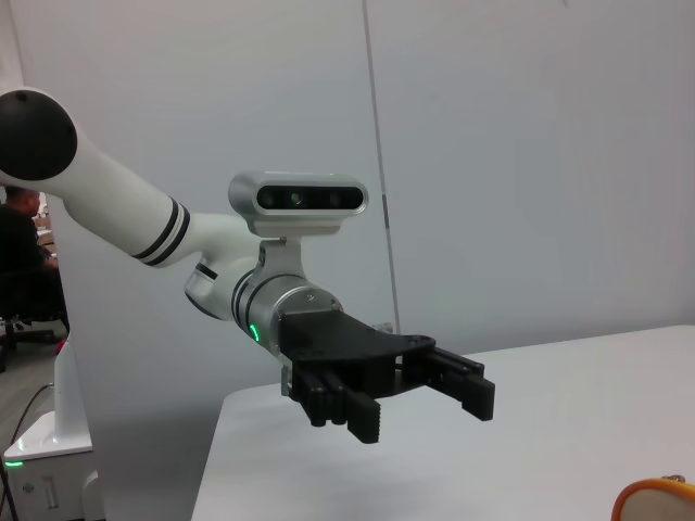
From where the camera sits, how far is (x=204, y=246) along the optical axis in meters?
0.544

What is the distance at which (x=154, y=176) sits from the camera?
825mm

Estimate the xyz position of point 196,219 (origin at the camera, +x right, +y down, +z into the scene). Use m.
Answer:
(-0.131, -0.035, 0.542)

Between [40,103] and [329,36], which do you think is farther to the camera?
[329,36]

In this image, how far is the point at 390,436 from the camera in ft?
2.103

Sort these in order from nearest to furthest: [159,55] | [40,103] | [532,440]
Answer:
[40,103] → [532,440] → [159,55]

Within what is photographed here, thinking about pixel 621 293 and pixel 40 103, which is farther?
pixel 621 293

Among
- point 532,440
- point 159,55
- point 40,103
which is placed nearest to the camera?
point 40,103

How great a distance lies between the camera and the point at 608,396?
0.678 metres

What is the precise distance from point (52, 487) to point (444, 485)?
39.05 inches

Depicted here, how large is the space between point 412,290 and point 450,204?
124mm

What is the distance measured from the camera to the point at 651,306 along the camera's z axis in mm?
897

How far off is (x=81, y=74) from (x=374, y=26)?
358 millimetres

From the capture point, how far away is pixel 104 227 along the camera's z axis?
0.493 m

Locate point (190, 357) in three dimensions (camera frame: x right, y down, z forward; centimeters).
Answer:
(-21.4, 12.4, 85.7)

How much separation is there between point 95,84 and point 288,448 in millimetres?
494

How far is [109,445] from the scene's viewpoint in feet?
2.858

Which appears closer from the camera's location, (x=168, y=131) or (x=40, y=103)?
(x=40, y=103)

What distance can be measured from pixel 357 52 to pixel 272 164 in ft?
0.575

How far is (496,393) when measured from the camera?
0.720 metres

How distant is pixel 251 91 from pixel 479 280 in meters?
0.383

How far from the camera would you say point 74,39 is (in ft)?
2.595

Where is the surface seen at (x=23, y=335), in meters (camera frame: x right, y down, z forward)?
(-1.779, 0.397, 3.564)
